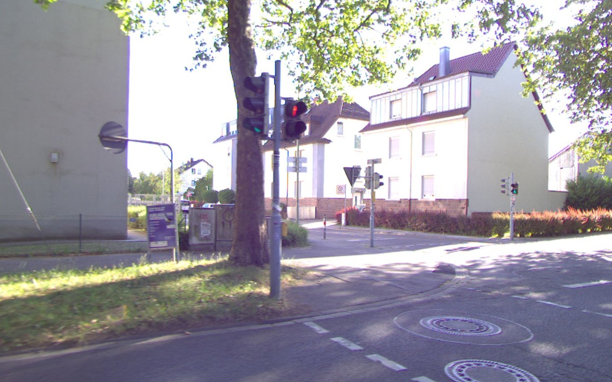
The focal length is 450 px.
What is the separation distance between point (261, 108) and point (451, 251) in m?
11.2

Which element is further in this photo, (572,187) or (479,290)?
(572,187)

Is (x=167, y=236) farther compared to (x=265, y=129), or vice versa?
(x=167, y=236)

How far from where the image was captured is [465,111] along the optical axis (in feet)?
95.7

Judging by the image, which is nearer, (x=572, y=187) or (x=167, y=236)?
(x=167, y=236)

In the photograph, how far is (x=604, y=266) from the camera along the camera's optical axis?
1144 centimetres

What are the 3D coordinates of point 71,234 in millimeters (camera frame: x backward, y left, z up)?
(-15594, 8318, -1472)

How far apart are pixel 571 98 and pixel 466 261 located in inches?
530

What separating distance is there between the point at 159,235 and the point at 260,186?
2358 millimetres

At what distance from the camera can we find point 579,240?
2033 cm

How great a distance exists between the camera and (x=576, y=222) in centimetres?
2520

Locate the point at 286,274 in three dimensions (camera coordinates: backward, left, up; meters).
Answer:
(-8.10, 0.37, -1.47)

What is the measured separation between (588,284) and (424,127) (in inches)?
945

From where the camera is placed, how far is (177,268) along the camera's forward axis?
7664mm

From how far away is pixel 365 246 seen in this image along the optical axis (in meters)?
16.4

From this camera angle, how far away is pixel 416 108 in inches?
1285

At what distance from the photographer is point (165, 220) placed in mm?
9066

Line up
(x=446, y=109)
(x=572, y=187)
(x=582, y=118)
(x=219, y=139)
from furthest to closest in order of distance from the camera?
(x=219, y=139)
(x=572, y=187)
(x=446, y=109)
(x=582, y=118)

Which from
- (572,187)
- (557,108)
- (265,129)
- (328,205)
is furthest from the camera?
(328,205)

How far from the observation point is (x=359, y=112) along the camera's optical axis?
4583 centimetres

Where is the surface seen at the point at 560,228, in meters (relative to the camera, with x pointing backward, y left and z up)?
(-24.84, -14.03, -2.00)

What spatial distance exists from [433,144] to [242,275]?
2603cm

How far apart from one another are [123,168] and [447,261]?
11889 millimetres
